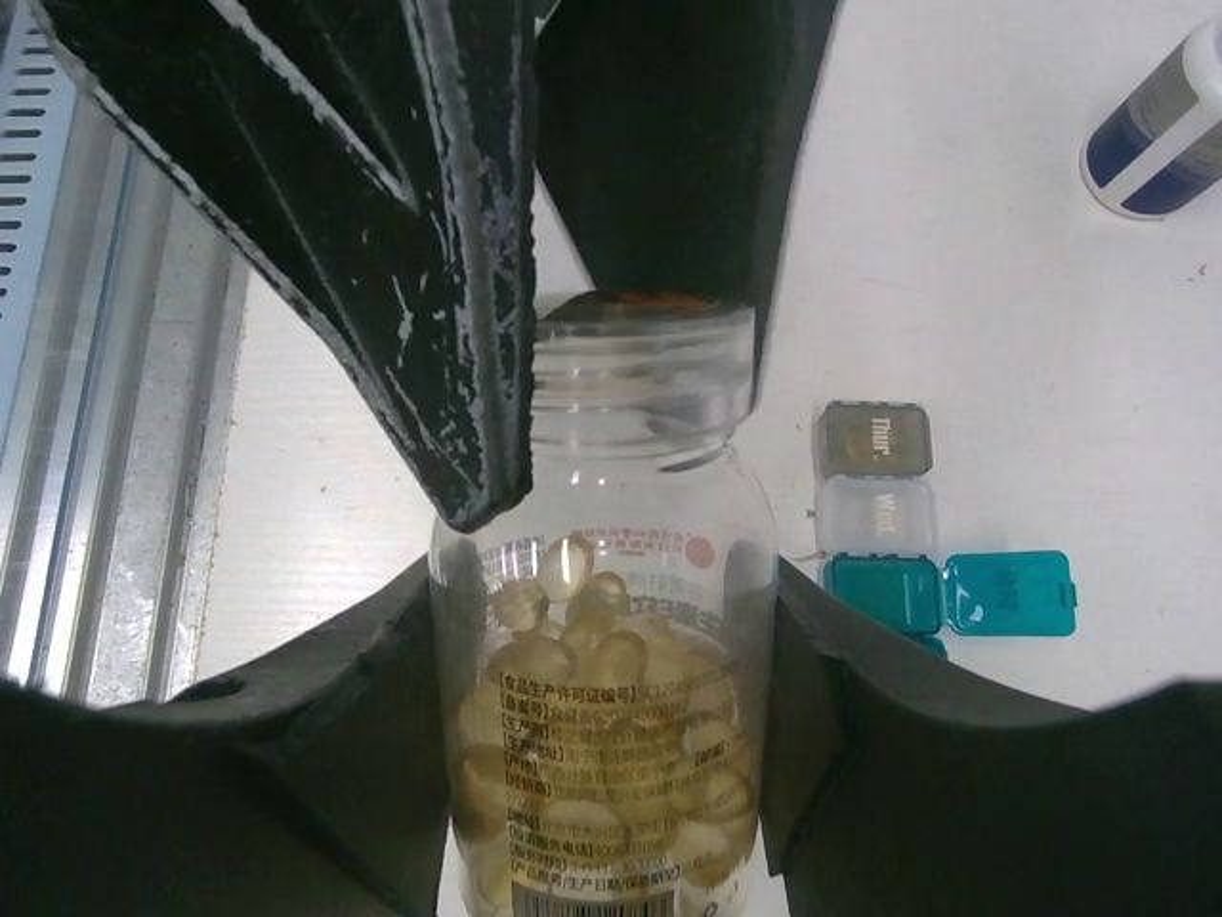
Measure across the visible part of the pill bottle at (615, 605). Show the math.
Real size: about 4.6 cm
Edges: (434, 605), (772, 605)
Size in pixels = 772 - 434 = 338 px
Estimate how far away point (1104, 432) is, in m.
0.302
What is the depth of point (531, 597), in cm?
9.1
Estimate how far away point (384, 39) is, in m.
0.068
